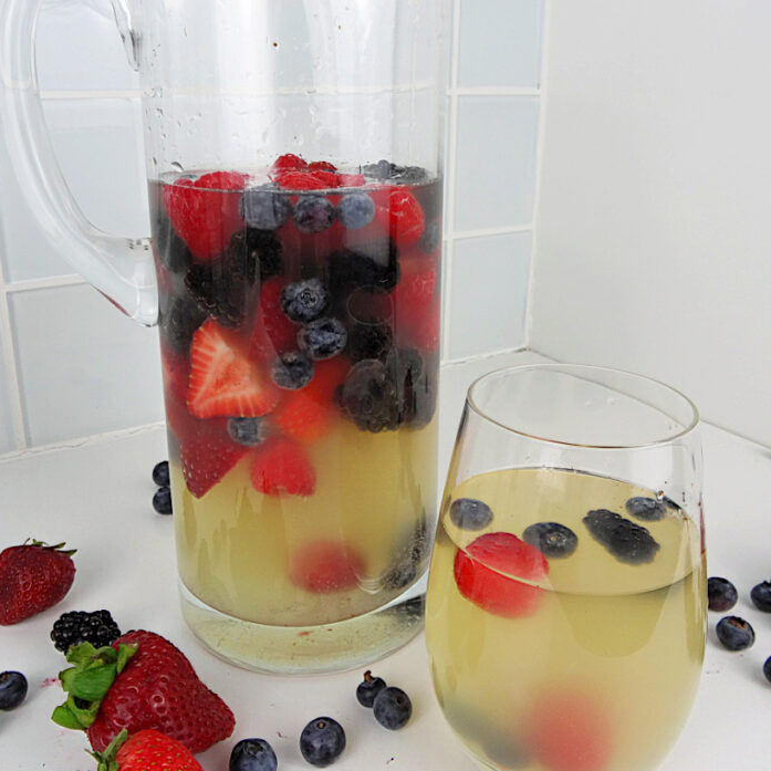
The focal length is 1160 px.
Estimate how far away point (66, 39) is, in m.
0.559
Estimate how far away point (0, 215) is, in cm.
56.9
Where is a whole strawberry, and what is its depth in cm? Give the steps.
Position in the image: (139, 694)
Edges: (60, 675), (232, 714)
Apparent span = sqrt((232 - 60)^2 + (714 - 675)^2) = 176 px
Actual span: about 5.4 cm
Depth = focal length * actual span / apparent span = 1160 * 5.4 / 176 = 35.6 cm
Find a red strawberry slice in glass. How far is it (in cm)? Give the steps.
Position in the image: (226, 377)
Edges: (197, 331), (250, 417)
Apparent span = sqrt((250 - 197)^2 + (417 - 331)^2) = 101 px
Actual span: about 3.3 cm
Depth = focal length * actual span / apparent span = 1160 * 3.3 / 101 = 37.9 cm
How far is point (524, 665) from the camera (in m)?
0.329
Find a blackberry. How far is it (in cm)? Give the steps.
Position in the image: (621, 535)
Edges: (586, 516), (653, 556)
Apparent span = sqrt((653 - 586)^2 + (556 - 516)^2) = 78 px
Actual span: about 2.2 cm
Depth = focal length * actual span / apparent span = 1160 * 2.2 / 78 = 32.7 cm
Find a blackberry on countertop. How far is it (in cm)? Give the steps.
Position in the image: (84, 628)
Edges: (51, 633), (116, 625)
Apparent span = sqrt((116 - 51)^2 + (633 - 625)^2) = 65 px
Actual span: about 2.3 cm
Depth = focal length * actual span / apparent span = 1160 * 2.3 / 65 = 41.0 cm
